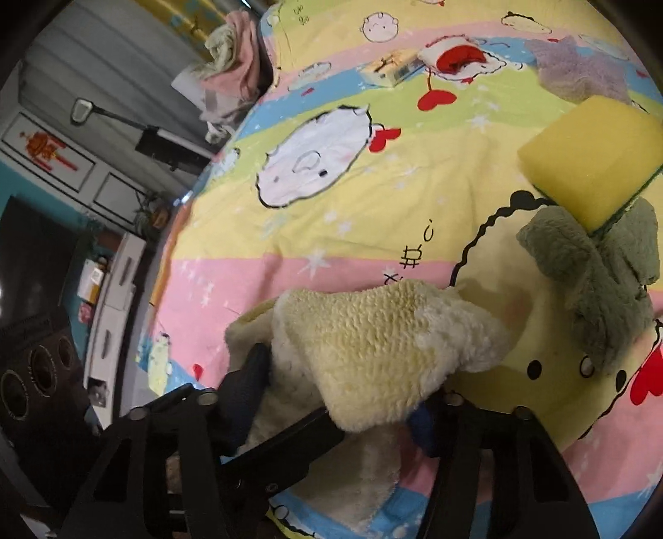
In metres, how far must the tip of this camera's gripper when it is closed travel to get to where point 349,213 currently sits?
0.10

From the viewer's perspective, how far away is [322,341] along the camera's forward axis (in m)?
0.08

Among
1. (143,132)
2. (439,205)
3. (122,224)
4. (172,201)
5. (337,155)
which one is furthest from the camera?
(172,201)

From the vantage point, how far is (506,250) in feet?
0.36

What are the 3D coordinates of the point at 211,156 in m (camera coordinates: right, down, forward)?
(-0.623, -0.669, 1.126)

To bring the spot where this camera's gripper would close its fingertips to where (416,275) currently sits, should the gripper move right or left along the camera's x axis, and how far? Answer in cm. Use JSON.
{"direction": "right", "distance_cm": 4.7}

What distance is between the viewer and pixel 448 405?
7.3 centimetres

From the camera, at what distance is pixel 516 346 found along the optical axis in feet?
0.30

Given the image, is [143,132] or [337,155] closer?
[337,155]

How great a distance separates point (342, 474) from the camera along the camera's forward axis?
87mm

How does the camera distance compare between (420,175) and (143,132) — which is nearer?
(420,175)

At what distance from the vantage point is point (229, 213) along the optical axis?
0.28 m

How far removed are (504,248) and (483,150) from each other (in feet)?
0.26

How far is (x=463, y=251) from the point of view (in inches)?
4.87

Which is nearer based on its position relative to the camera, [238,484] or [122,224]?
[238,484]

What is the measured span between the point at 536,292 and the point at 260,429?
14.5 cm

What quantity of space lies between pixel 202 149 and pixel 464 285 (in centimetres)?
137.8

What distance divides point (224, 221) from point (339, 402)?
27.0cm

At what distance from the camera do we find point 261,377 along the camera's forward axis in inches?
3.76

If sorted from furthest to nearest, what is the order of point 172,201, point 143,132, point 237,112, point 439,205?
point 172,201, point 143,132, point 237,112, point 439,205

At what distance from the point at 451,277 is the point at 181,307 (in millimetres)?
279

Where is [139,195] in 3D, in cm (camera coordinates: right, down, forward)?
(-166.3, -77.6, 169.2)

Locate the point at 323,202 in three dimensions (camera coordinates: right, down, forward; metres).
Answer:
(-0.004, -0.067, 0.202)

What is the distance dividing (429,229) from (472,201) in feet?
0.11

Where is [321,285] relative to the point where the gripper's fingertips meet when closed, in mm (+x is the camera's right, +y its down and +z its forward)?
(-6, -35, 40)

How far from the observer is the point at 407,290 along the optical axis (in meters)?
0.09

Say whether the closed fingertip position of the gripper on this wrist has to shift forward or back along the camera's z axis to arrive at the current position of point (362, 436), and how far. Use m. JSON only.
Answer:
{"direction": "back", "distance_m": 0.040}
